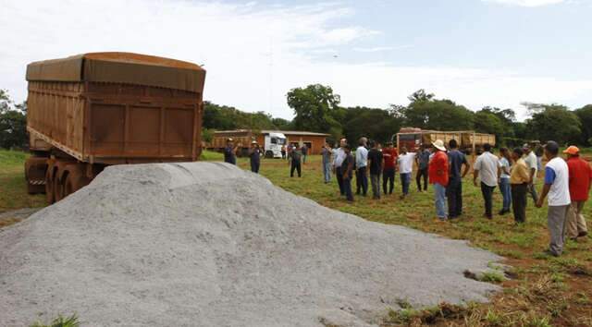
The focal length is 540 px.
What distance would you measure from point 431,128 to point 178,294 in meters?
71.5

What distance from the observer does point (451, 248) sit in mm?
8359

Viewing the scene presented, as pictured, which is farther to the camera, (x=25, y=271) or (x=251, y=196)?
(x=251, y=196)

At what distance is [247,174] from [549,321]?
526 cm

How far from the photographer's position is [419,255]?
7.30 m

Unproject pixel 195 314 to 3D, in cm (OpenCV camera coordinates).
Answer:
(-82, 124, 441)

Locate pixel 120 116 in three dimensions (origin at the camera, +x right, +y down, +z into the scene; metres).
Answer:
(-3.53, -0.94, 10.82)

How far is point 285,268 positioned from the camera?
5.94 metres

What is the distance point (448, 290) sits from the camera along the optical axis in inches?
232

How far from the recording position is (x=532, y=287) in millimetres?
6234

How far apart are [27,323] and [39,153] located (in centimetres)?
1266

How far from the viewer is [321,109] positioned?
77.6 metres

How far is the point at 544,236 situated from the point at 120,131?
27.5ft

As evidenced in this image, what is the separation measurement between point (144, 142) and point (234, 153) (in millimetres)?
5422

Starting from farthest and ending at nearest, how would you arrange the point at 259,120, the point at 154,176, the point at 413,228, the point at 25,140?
the point at 259,120
the point at 25,140
the point at 413,228
the point at 154,176

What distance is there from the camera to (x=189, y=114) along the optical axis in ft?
38.2

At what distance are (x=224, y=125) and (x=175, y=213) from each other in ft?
208

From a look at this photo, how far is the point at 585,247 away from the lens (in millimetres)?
8664

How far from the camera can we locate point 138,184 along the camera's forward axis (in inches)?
282

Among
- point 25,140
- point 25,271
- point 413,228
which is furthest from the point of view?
point 25,140

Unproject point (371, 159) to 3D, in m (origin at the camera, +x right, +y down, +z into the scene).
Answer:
(2.10, -0.12, 14.93)

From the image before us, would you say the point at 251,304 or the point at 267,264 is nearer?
the point at 251,304

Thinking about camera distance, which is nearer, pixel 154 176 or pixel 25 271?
pixel 25 271
